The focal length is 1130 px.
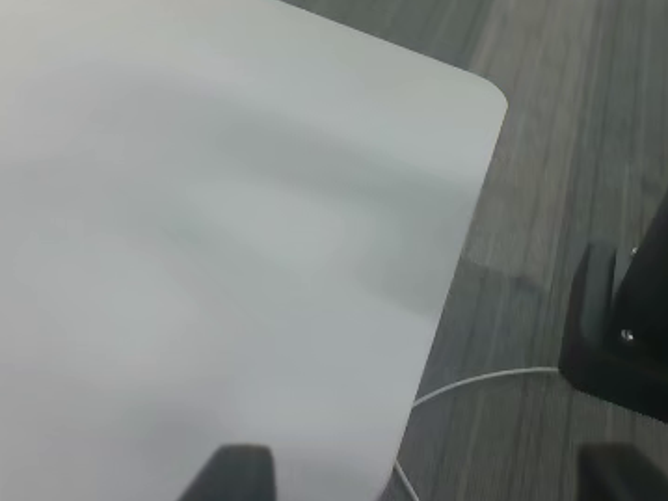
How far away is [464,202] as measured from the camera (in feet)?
1.87

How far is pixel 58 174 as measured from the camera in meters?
0.52

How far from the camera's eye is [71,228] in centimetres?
49.8

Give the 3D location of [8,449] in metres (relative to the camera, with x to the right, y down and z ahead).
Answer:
(-0.116, 0.071, 0.418)

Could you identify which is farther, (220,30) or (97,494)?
(220,30)

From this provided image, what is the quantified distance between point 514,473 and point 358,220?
2.710ft

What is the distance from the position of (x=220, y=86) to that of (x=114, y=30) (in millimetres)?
66

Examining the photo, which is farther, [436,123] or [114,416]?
[436,123]

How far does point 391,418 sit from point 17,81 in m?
0.25

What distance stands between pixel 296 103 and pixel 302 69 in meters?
0.03

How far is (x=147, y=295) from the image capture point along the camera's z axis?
0.48m

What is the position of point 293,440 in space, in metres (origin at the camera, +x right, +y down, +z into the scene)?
(-0.016, 0.073, 0.445)

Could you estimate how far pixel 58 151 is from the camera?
1.738 ft

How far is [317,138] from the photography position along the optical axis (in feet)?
1.90

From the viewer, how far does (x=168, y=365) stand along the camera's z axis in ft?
1.50

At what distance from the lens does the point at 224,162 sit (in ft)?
1.80

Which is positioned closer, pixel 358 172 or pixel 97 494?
pixel 97 494

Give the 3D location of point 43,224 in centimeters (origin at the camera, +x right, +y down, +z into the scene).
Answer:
(-12.5, -1.2, 49.6)

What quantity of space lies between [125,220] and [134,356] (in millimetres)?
76

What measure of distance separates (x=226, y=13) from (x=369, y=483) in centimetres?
30.7

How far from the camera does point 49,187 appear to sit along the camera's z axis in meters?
0.51
